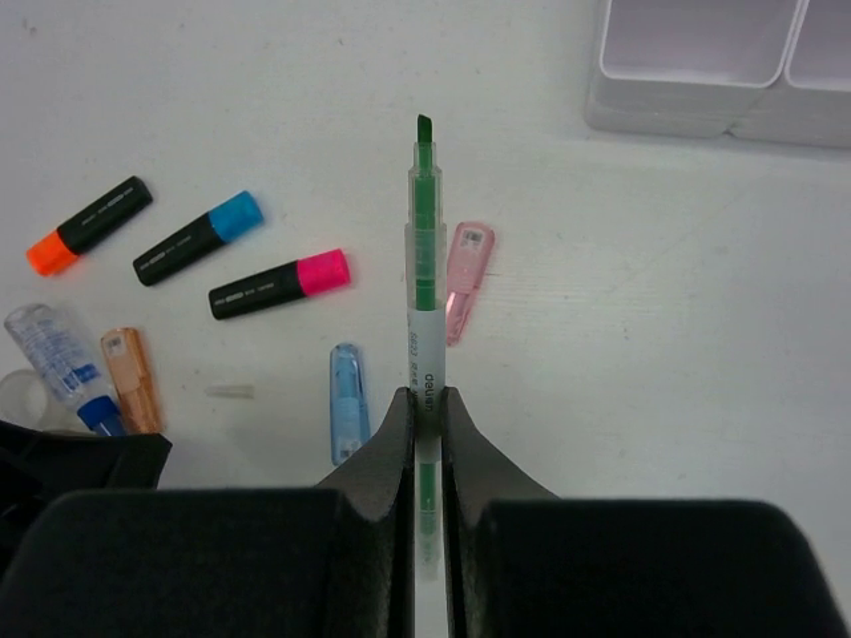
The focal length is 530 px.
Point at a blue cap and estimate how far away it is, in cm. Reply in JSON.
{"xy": [237, 215], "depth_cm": 37.6}
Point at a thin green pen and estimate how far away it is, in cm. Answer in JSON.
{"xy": [423, 231], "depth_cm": 12.1}
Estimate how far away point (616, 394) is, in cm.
34.6
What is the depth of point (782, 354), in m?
0.33
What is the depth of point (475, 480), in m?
0.09
